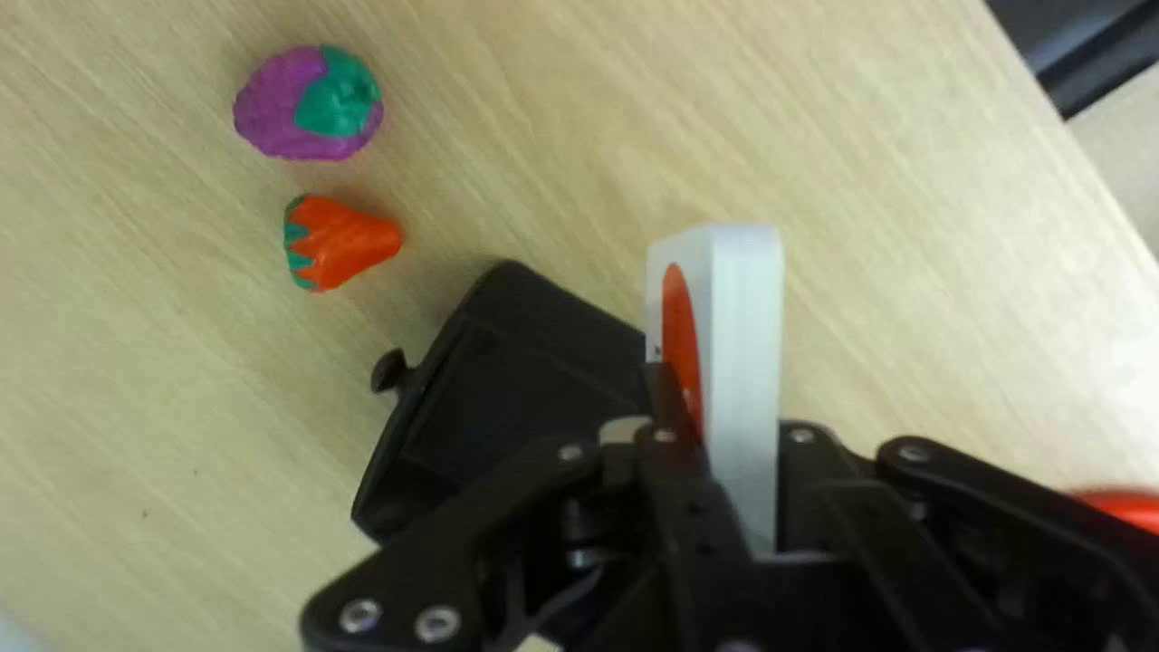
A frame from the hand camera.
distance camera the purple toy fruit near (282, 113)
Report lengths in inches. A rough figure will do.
10 inches
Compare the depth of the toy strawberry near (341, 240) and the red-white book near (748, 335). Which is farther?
the toy strawberry
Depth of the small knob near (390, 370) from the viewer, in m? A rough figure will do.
0.33 metres
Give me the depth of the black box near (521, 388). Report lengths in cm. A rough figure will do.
34 centimetres
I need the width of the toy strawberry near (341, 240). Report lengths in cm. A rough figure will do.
4 centimetres
